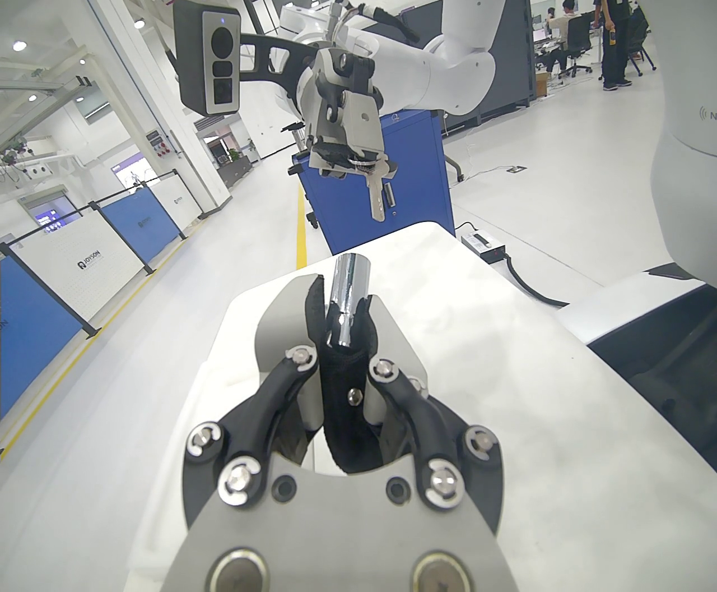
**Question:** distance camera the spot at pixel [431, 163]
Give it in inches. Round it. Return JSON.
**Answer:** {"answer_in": 45}

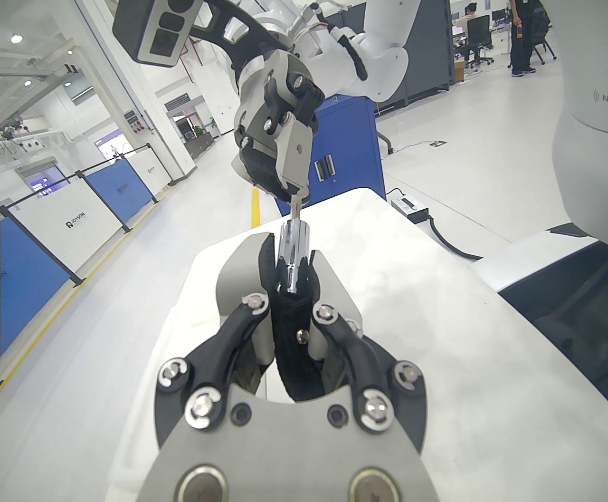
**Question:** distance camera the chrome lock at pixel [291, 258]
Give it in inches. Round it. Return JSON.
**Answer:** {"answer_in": 5}

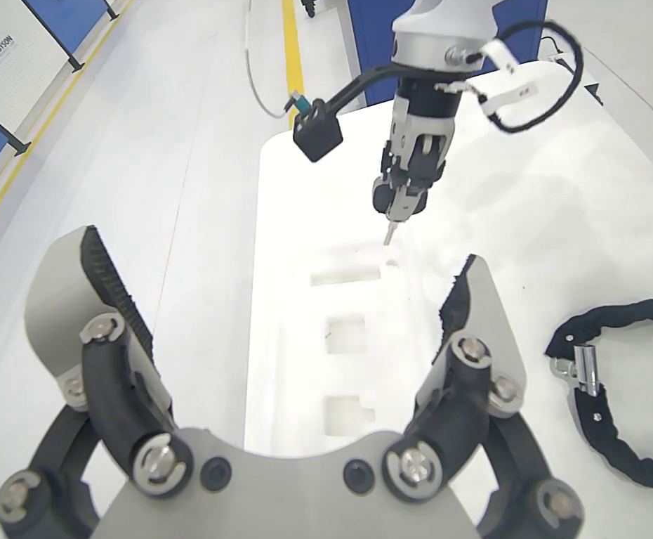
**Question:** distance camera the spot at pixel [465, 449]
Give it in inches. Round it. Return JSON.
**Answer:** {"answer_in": 3}

